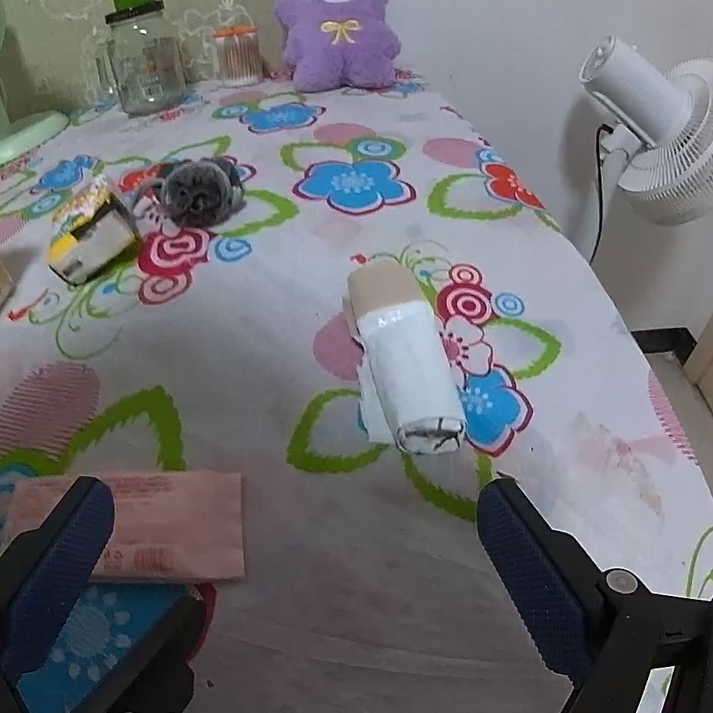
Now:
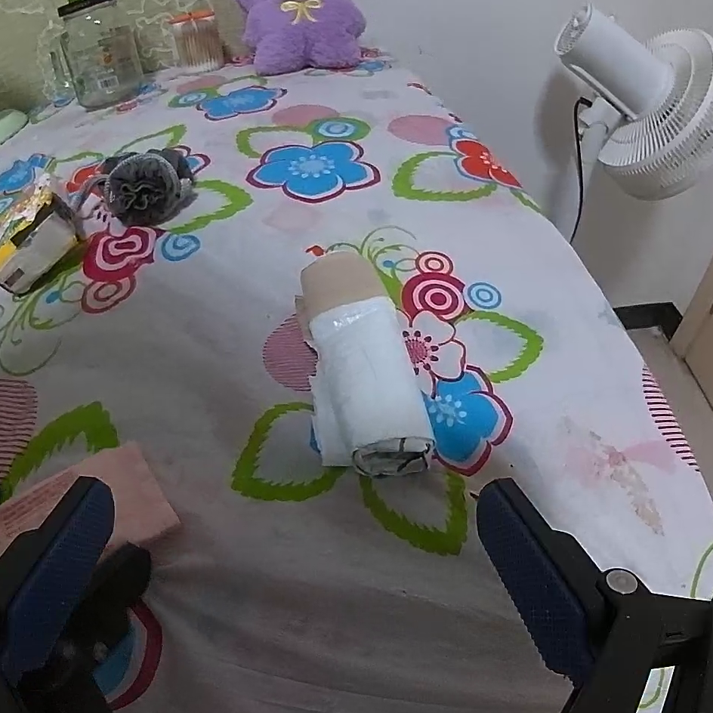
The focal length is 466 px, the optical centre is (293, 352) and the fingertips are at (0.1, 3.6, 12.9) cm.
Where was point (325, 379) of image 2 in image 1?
[371, 369]
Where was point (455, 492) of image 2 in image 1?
[483, 470]
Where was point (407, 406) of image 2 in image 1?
[444, 393]
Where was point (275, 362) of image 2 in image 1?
[324, 354]
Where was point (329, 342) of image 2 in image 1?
[374, 338]
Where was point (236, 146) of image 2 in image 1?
[281, 159]
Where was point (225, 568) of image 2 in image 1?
[281, 534]
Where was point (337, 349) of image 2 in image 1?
[381, 343]
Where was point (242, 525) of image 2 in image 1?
[296, 494]
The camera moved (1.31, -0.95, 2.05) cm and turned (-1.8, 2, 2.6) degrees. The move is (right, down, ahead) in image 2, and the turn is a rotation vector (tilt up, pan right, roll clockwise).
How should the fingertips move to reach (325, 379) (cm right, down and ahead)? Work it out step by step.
Same point in image 1: (371, 369)
Lens distortion: small
Without the rotation = (371, 369) rotated by (1.8, -2, -2.6) degrees = (355, 351)
Parallax in x = 355 - 325 = 30 px
Pixels from centre = 355 - 293 = 62 px
Depth = (focal length * move right - pixels from centre * move ahead) / parallax = (466 * 1.31 - 62 * 2.05) / 30 = (610.46 - 127.1) / 30 = 483.36 / 30 = 16.1 cm
Right of the camera = (x - centre x) * depth / focal length = (325 - 293) * 16.1 / 466 = 1.1 cm
Down from the camera = (y - centre y) * depth / focal length = (379 - 352) * 16.1 / 466 = 0.9 cm
From the fingertips = (right, down, depth) - fingertips = (1.1, 0.9, 16.1) - (0.1, 3.6, 12.9) = (1.0, -2.7, 3.2) cm
Would the fingertips close on that exact spot? no
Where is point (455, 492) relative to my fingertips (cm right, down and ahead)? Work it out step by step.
Same point in image 1: (483, 470)
Lens distortion: significant, but it mostly cancels in the depth
Without the rotation = (483, 470) rotated by (1.8, -2, -2.6) degrees = (468, 445)
Parallax in y = 445 - 492 = -47 px
Pixels from centre = 445 - 352 = 93 px
Depth = (focal length * move down - pixels from centre * move ahead) / parallax = (466 * (-0.95) - 93 * 2.05) / (-47) = (-442.7 - 190.65) / (-47) = -633.35 / (-47) = 13.5 cm
Right of the camera ≈ 5.0 cm
Down from the camera ≈ 4.4 cm
From the fingertips = (right, down, depth) - fingertips = (5.0, 4.4, 13.5) - (0.1, 3.6, 12.9) = (4.9, 0.8, 0.6) cm
Would the fingertips close on that exact spot? maybe
